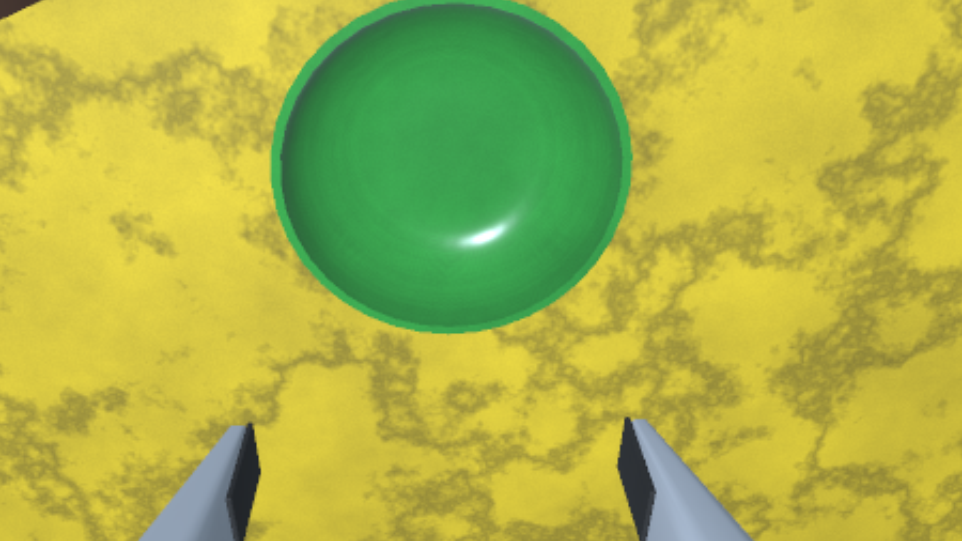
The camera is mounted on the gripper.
Q: What is the separation between the fingertips and the bowl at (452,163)? Roughly is fine.
A: Distance is 16 centimeters.
Q: Advance the TCP 22 centimeters along its approach direction: would it remain short of pixel (302,323)? (yes/no)
A: No
Q: How far do the fingertips need to slide left or right to match up with pixel (332,375)? Roughly is fine.
A: Probably 4 centimeters to the left.
Q: Relative to my gripper, is pixel (302,323) on the left or the right?
A: It's left for pixel (302,323).
